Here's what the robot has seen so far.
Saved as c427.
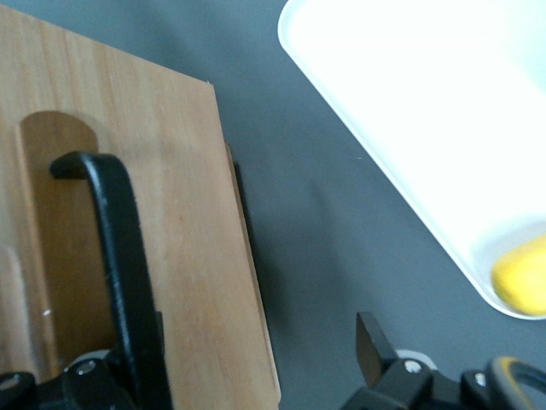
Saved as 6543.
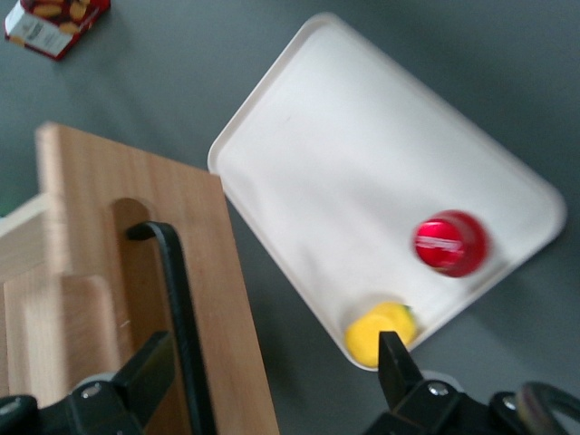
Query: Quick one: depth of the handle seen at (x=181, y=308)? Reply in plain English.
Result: Roughly 167 millimeters from the viewpoint.
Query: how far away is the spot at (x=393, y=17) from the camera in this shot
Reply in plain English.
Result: 413 millimeters.
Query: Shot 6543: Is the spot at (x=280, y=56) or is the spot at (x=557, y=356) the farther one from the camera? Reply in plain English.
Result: The spot at (x=280, y=56) is the farther one.
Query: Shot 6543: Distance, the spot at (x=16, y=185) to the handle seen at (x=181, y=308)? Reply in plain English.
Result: ~891 millimeters
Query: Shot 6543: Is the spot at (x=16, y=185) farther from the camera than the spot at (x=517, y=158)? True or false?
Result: true
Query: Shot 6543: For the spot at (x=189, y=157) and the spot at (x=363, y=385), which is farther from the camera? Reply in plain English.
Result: The spot at (x=189, y=157) is farther.
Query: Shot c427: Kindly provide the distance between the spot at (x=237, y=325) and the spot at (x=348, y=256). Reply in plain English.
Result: Roughly 172 millimeters in a straight line.
